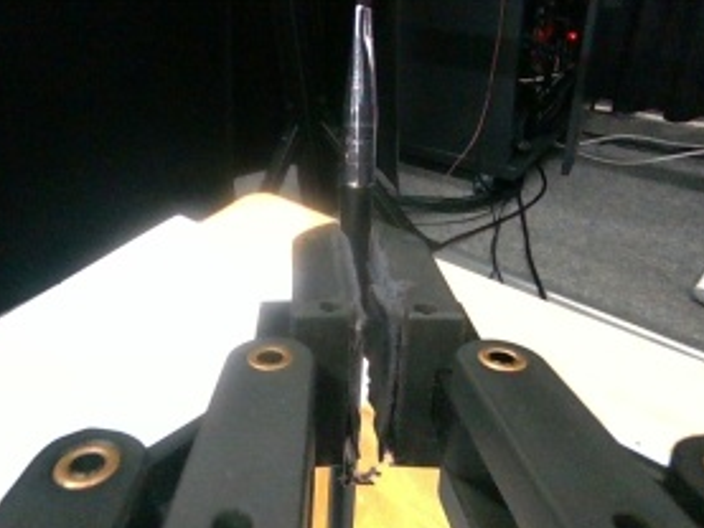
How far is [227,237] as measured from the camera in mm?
495

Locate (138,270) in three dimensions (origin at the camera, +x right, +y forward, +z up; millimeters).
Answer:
(-177, 443, -5)

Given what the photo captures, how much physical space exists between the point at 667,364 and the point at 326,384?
1.137 feet

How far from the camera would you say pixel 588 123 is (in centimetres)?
197.7

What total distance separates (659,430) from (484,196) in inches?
52.00

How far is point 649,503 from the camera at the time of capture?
0.173 ft

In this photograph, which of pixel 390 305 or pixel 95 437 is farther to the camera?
pixel 390 305

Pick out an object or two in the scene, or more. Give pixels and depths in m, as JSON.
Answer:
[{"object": "brush", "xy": [359, 110], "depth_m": 0.102}]

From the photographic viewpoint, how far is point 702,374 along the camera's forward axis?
35.5cm

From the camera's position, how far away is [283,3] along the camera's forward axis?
125.9cm

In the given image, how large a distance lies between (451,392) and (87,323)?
0.382m

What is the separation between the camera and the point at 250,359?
0.235 ft

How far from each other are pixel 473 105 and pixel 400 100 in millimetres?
213

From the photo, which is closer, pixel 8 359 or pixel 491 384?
pixel 491 384

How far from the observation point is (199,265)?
444 mm

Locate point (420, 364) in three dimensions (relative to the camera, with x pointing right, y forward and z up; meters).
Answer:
(0.009, 0.078, -0.014)

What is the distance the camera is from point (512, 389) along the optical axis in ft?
0.221

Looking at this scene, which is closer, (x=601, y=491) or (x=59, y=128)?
(x=601, y=491)
